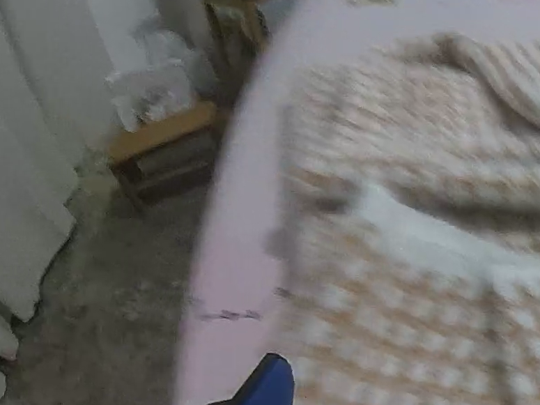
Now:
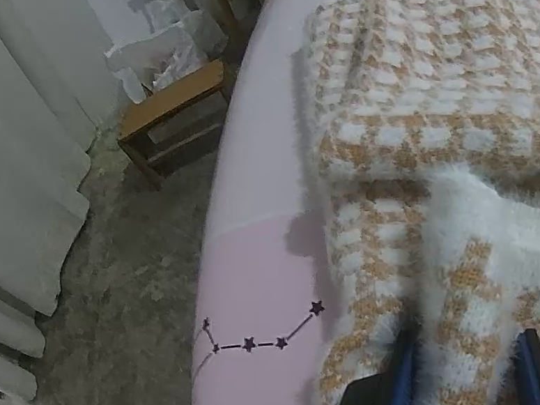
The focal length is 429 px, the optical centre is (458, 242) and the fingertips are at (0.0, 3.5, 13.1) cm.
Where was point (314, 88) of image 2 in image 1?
[292, 134]
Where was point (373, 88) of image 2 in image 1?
[334, 137]
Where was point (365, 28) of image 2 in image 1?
[334, 92]
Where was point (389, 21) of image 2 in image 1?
[352, 89]
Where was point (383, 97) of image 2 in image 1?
[341, 144]
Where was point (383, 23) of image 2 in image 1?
[347, 90]
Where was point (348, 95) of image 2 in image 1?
[316, 140]
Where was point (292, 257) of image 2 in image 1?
[267, 257]
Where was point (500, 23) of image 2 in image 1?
[435, 94]
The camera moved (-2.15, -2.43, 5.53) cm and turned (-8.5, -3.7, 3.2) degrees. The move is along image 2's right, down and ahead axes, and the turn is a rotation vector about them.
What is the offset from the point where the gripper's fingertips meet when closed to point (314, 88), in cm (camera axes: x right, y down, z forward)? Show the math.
In image 1: (292, 134)
Lens distortion: too large to triangulate
Depth by eye ≈ 17.7 cm
Right of the camera ≈ -6.5 cm
Down from the camera ≈ -7.0 cm
From the fingertips = (right, down, depth) - fingertips = (-6.5, -7.0, 17.7) - (0.0, 3.5, 13.1) = (-6.5, -10.5, 4.6) cm
If I closed now, would that point be between the fingertips? no
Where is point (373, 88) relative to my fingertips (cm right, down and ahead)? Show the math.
In image 1: (334, 137)
Lens distortion: too large to triangulate
Depth by eye ≈ 14.6 cm
Right of the camera ≈ -3.1 cm
Down from the camera ≈ -5.6 cm
From the fingertips = (right, down, depth) - fingertips = (-3.1, -5.6, 14.6) - (0.0, 3.5, 13.1) = (-3.1, -9.1, 1.5) cm
If I closed now, would that point be between the fingertips? no
